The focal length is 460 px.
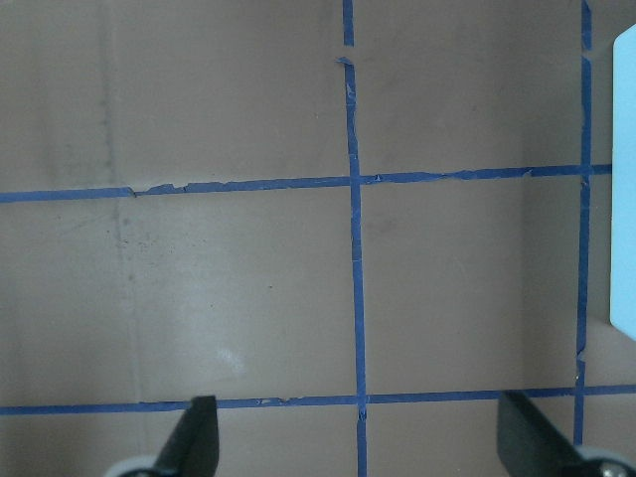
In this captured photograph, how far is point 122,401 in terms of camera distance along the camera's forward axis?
0.51 m

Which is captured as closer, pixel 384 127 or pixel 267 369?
pixel 384 127

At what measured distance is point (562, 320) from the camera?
49.3 cm

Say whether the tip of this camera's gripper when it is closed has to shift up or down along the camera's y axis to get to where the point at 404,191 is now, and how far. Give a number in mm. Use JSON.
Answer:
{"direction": "up", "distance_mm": 106}

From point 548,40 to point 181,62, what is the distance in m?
0.37

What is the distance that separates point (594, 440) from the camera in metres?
0.51

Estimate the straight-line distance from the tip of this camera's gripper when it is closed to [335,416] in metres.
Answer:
0.38

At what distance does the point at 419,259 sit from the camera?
48.8 centimetres

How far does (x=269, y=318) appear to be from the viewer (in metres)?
0.50

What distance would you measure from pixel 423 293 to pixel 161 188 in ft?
0.98

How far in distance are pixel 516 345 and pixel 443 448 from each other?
5.58 inches

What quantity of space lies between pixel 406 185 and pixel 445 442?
290 mm

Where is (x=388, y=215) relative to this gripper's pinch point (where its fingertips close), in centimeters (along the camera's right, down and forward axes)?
(5.6, -8.1, 32.3)

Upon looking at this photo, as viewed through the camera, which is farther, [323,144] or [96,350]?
[96,350]

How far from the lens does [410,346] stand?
500mm

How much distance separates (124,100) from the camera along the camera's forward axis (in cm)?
47.3

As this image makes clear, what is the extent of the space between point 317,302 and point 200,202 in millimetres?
164

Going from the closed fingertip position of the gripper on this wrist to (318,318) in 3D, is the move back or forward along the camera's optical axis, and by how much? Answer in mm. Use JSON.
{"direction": "forward", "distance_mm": 338}

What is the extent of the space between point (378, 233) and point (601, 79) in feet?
0.90

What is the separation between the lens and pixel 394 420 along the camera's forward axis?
510 mm

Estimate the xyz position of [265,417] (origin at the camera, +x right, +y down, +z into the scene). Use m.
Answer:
(-0.065, 0.204, 0.513)

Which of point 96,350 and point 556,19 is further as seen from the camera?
point 96,350

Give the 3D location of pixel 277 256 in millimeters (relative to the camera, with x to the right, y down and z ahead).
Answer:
(-49, 23, 490)

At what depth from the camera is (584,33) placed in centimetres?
45.6

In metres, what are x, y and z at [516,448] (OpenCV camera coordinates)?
(0.055, 0.061, 0.131)
